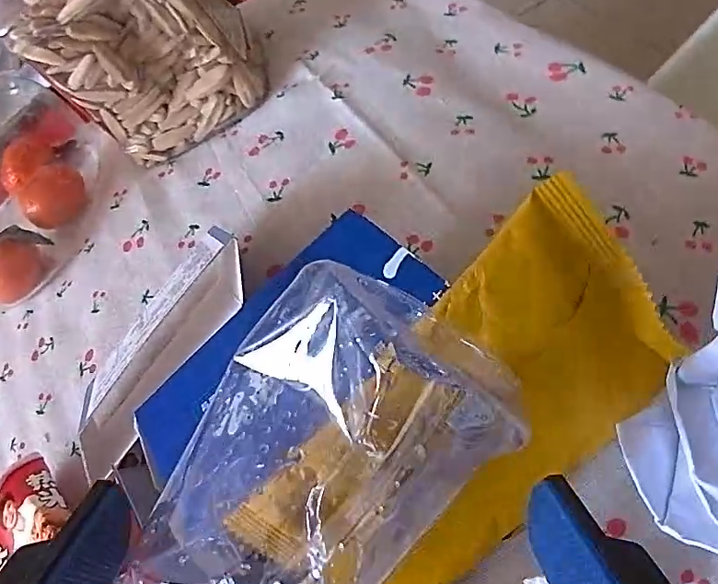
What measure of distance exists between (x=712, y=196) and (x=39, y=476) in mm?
293

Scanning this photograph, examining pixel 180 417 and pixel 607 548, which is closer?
pixel 607 548

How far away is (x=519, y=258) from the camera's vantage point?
0.13m

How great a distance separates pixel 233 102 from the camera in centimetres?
27.4

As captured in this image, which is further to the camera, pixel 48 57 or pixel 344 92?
pixel 344 92

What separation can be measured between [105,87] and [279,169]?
0.313 feet

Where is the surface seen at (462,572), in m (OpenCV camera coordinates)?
(0.032, 0.083, 0.153)

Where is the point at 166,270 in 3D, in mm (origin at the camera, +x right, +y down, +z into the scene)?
(-89, -11, 254)

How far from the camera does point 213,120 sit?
0.27 metres

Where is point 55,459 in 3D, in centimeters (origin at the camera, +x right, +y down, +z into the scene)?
(-14.3, 7.7, 23.3)

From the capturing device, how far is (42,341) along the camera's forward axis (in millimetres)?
268

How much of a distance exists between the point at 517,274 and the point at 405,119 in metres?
0.13

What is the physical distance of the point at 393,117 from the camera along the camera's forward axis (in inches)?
9.55

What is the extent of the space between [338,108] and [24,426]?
22.3 cm

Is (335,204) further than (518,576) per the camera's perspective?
Yes

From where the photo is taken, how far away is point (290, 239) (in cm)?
23.5

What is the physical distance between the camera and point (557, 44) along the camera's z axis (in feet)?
0.79

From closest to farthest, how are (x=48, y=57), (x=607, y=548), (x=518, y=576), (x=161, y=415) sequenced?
(x=607, y=548) < (x=518, y=576) < (x=161, y=415) < (x=48, y=57)

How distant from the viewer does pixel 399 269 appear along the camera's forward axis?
0.16 meters

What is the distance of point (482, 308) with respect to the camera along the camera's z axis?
0.13 meters

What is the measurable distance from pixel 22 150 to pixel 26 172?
13mm

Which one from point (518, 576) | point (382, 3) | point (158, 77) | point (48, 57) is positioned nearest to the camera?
point (518, 576)

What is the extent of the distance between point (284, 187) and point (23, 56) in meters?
0.14
